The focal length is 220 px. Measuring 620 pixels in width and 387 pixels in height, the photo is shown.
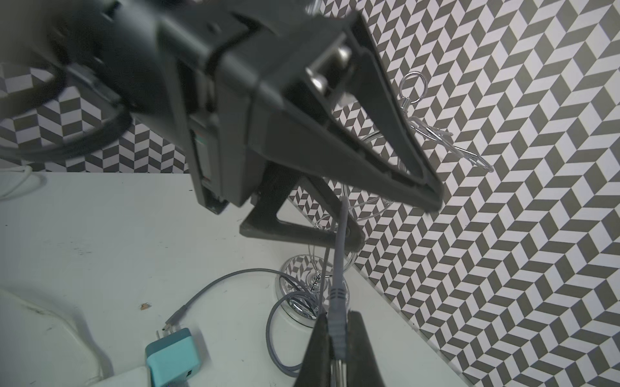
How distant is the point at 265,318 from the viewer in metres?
0.345

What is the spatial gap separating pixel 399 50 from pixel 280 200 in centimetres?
46.1

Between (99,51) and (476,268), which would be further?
(476,268)

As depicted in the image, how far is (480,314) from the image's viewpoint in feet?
1.234

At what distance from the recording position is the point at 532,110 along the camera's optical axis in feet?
1.061

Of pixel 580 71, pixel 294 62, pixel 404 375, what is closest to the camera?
pixel 294 62

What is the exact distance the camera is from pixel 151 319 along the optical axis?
0.919 feet

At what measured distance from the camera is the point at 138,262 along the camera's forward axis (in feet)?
1.085

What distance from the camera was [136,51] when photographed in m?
0.076

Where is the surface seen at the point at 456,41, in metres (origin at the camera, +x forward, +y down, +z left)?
(0.379, -0.261, -0.232)

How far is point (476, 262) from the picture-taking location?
0.377 meters

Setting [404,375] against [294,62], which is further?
[404,375]

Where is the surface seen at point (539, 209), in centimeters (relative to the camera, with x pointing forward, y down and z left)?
(32.3, 1.1, -32.3)

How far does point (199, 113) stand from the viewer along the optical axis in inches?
2.82

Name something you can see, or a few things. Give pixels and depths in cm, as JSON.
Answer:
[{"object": "teal charger", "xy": [171, 352], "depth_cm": 23.9}]

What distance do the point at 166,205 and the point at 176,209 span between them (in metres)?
0.020

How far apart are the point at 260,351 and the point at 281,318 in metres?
0.056

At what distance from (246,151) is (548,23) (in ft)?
1.558
